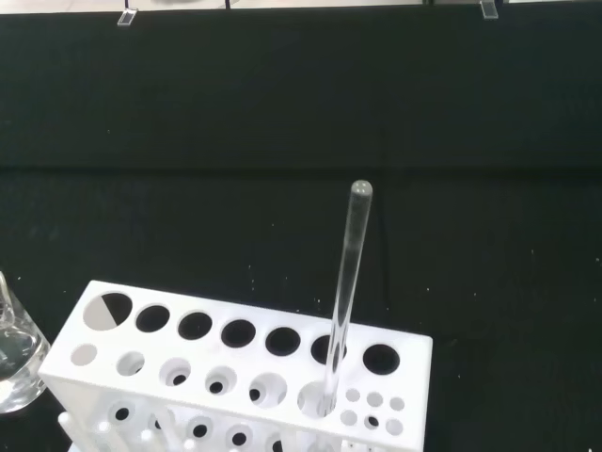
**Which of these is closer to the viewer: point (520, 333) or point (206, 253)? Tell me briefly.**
Point (520, 333) is closer to the camera.

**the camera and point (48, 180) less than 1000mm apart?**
yes

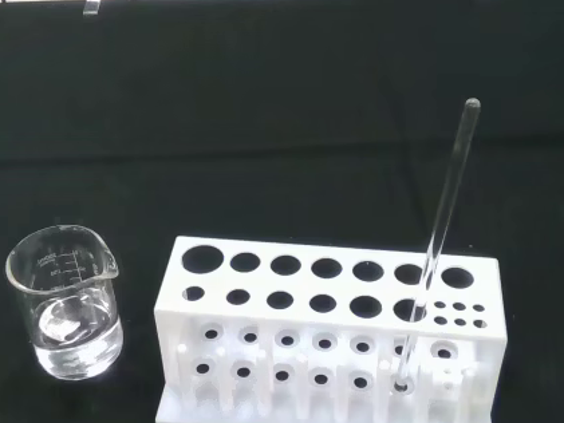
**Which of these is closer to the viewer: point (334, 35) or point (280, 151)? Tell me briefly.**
Point (280, 151) is closer to the camera.

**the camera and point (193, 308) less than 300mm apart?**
no

